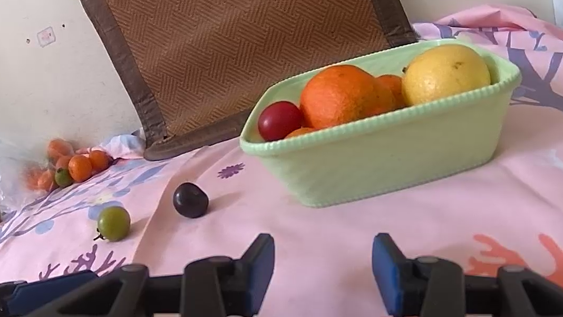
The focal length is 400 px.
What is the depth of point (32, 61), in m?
0.490
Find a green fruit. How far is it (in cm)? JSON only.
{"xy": [114, 221], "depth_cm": 26.9}
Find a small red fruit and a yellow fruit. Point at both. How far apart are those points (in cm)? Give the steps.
Small red fruit: pixel (278, 119), depth ≈ 25.1 cm
Yellow fruit: pixel (442, 71), depth ≈ 22.9 cm
Difference in the image plane ≈ 10.5 cm
Depth difference = 25.1 - 22.9 = 2.2 cm
Distance = √(difference in the image plane² + depth difference²) = √(10.5² + 2.2²) = 10.7 cm
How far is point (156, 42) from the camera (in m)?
0.486
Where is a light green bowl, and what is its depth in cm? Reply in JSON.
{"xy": [413, 145], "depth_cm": 21.0}
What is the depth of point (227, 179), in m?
0.324
